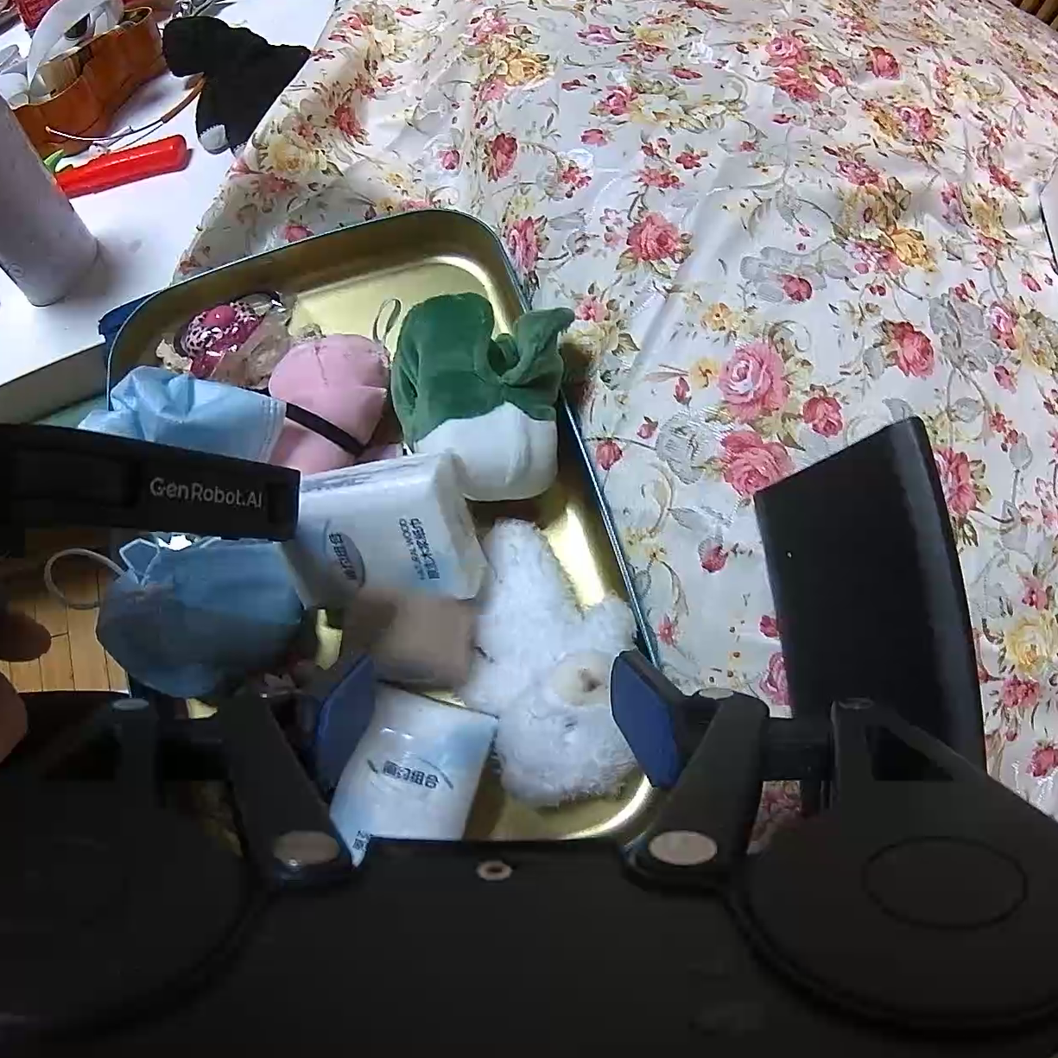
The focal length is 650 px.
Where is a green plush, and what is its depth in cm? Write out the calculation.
Pixel: (473, 395)
Edges: (465, 493), (486, 300)
Size in pixels = sqrt((486 - 465)**2 + (493 - 300)**2) = 194 px
True size ~ 7.1 cm
Depth = focal length * true size / size in pixels = 650 * 7.1 / 194 = 23.8 cm
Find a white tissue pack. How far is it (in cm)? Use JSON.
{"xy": [383, 524], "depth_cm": 21.5}
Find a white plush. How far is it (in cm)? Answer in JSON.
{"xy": [541, 672], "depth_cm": 21.7}
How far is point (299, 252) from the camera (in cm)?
29.2
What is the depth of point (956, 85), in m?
0.273
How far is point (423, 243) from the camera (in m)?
0.308
